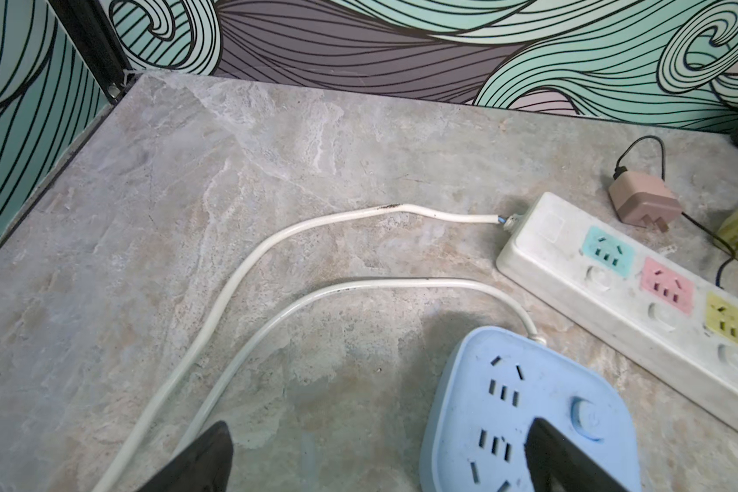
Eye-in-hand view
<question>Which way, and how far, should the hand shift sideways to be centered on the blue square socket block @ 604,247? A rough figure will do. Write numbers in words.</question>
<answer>Right: one hundred sixty-nine millimetres</answer>
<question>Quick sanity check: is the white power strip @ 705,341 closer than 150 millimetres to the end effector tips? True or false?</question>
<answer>False</answer>
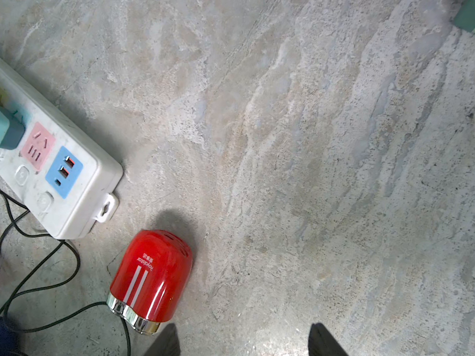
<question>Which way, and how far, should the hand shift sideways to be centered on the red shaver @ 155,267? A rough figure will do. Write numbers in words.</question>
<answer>Left: sixty-four millimetres</answer>
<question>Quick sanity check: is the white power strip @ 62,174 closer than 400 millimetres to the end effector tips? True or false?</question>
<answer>True</answer>
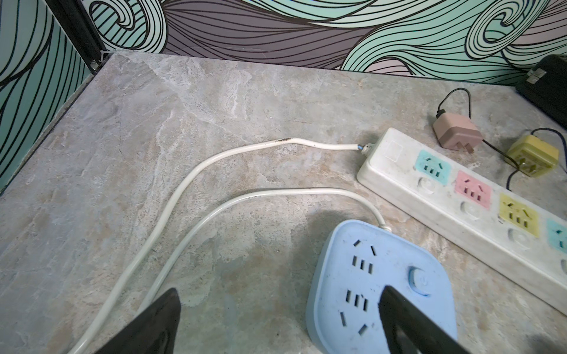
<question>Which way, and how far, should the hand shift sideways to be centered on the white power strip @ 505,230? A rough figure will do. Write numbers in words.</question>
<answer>Right: two hundred ten millimetres</answer>
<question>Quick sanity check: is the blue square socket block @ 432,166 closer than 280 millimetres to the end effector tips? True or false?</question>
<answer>True</answer>
